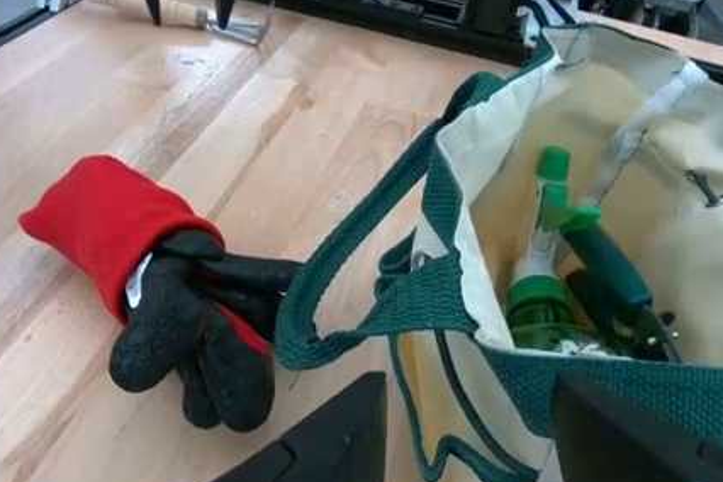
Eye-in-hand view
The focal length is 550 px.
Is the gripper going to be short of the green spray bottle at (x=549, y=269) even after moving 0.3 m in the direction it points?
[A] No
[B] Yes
A
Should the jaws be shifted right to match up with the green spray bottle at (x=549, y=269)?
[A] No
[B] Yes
B
